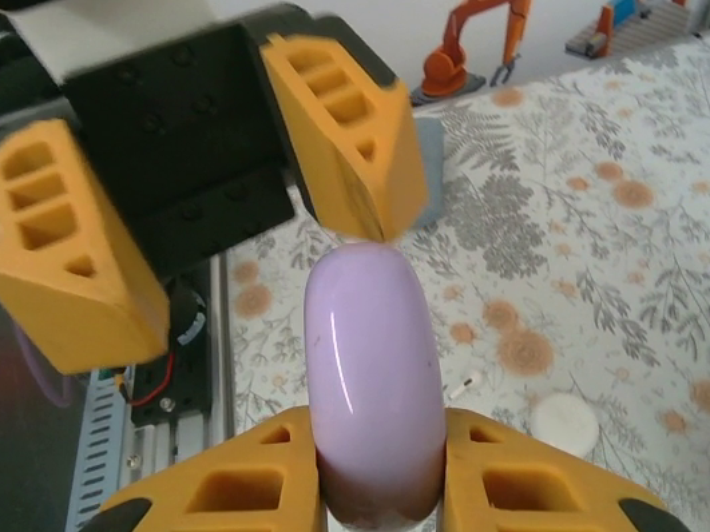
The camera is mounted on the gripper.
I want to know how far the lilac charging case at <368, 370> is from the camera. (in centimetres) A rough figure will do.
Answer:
approximately 7 cm
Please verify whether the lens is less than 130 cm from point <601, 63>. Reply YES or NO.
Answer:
YES
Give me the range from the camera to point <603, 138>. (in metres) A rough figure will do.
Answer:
approximately 0.59 m
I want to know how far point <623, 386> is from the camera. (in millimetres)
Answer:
approximately 413 mm
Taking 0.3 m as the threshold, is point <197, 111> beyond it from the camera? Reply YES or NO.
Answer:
NO
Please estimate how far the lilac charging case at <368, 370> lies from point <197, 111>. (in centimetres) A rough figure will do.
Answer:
approximately 11 cm
